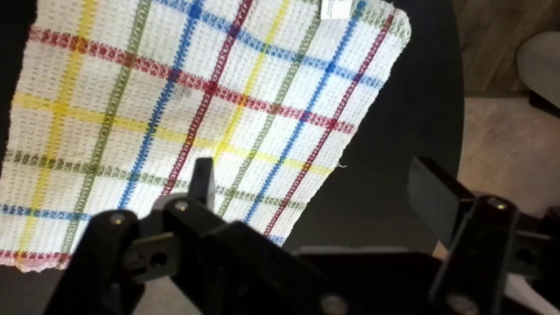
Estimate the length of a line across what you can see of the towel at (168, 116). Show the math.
True size ≈ 26.6 cm
Edges: (10, 116), (365, 116)
Apparent size = 365 − 10 = 355 px
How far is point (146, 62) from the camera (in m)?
0.231
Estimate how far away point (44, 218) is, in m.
0.262
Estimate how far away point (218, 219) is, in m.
0.108
